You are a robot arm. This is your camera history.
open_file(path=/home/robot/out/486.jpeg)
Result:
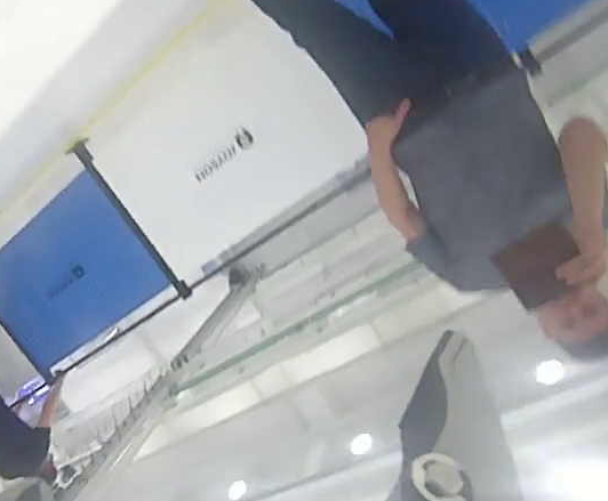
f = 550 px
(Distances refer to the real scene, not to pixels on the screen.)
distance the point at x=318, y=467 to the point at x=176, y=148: 364 cm
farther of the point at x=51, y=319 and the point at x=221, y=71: The point at x=51, y=319
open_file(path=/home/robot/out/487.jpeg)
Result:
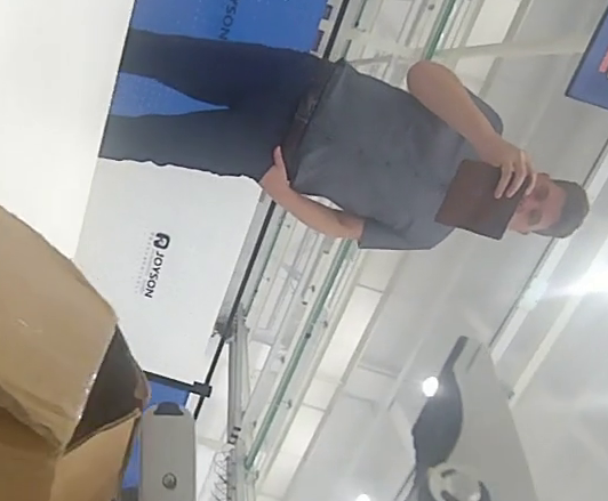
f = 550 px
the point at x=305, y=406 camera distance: 656 cm
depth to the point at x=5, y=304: 14 cm
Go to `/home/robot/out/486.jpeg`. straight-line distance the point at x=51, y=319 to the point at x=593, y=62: 414 cm
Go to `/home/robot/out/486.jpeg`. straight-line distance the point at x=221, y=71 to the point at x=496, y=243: 193 cm
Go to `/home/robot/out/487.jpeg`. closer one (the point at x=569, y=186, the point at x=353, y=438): The point at x=569, y=186
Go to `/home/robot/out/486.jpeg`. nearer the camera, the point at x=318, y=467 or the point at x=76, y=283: The point at x=76, y=283
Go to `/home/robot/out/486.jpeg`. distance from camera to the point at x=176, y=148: 323 cm
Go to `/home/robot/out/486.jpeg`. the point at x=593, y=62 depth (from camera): 430 cm
